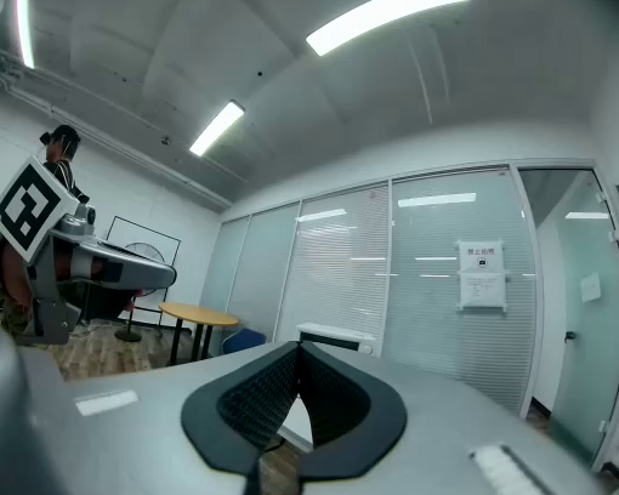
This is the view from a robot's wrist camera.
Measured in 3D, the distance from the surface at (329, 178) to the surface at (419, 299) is 157.8 cm.
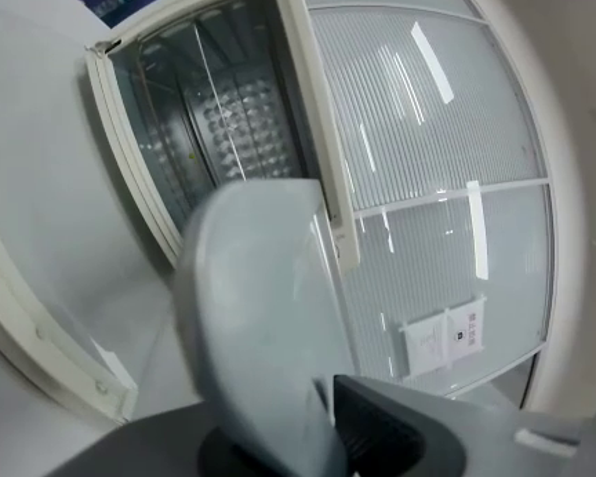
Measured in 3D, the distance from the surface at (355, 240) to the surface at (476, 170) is 91.7 cm.
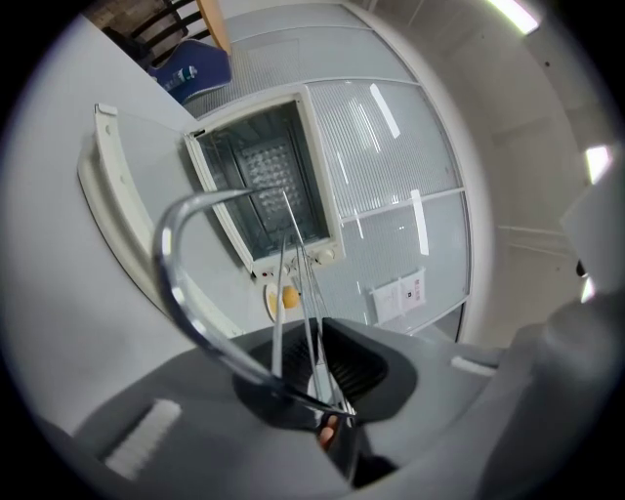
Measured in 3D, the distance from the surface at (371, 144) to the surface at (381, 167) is 17.2 cm.
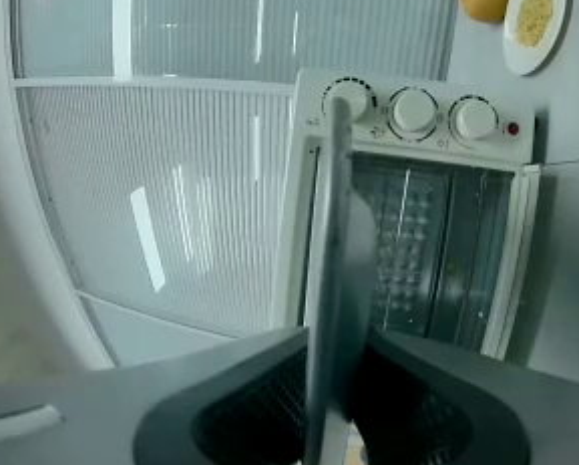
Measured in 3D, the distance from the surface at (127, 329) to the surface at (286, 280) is 166.2 cm.
